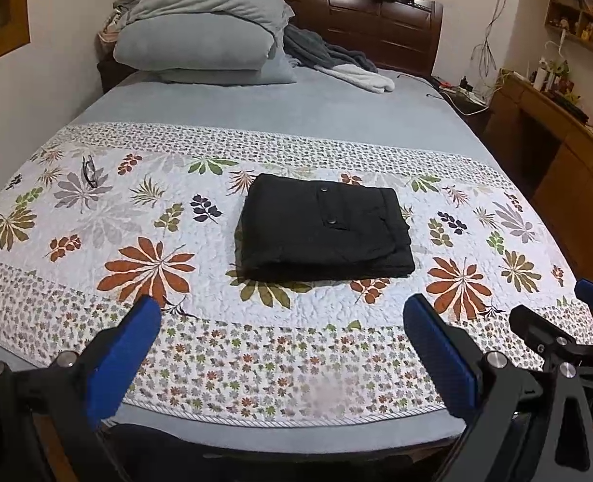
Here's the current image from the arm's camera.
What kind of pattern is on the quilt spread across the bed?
Leaves and flowers

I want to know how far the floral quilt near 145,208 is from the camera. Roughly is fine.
Maybe 596 mm.

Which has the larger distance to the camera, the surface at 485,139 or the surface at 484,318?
The surface at 485,139 lies farther out.

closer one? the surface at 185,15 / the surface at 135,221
The surface at 135,221 is closer.

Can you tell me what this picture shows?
A folded black garment lies on a bed with a patterned quilt, pillows and a dark wooden headboard, while robot grippers with blue pads reach in from the bottom edge.

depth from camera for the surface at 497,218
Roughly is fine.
Looks like 743 mm.

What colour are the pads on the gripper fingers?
Blue

